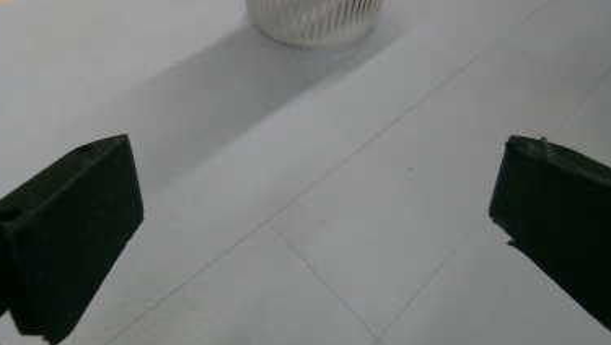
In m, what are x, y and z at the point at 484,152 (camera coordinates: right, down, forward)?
(0.137, -0.015, 0.275)

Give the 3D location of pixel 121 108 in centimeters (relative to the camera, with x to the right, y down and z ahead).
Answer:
(-13.3, -4.7, 25.2)

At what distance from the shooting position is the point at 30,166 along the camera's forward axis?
216 mm

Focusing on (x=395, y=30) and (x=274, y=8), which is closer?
(x=274, y=8)

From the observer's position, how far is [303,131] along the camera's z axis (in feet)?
0.861

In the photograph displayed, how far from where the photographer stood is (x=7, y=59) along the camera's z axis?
26.1 centimetres

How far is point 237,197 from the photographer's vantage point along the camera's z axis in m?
0.226

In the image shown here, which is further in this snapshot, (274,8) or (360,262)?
(274,8)

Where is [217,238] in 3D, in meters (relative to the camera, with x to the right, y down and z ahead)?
(-0.053, 0.040, 0.210)

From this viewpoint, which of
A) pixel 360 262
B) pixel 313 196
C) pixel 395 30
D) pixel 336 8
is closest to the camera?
pixel 360 262

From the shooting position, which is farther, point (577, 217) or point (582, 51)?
point (582, 51)

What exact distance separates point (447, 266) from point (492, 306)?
33 millimetres

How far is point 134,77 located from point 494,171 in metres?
0.282

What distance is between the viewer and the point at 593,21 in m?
0.393

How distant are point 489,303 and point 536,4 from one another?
1.160ft

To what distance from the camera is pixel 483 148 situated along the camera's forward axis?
0.909 ft

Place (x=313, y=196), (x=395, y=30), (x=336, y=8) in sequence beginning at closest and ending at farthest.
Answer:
(x=313, y=196) < (x=336, y=8) < (x=395, y=30)

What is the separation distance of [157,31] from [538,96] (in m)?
0.337

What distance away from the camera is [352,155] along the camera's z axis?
256mm

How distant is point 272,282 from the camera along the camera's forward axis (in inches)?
7.91

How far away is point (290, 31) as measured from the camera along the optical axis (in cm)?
29.5

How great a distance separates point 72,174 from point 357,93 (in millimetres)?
250

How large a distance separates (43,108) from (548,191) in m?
0.293
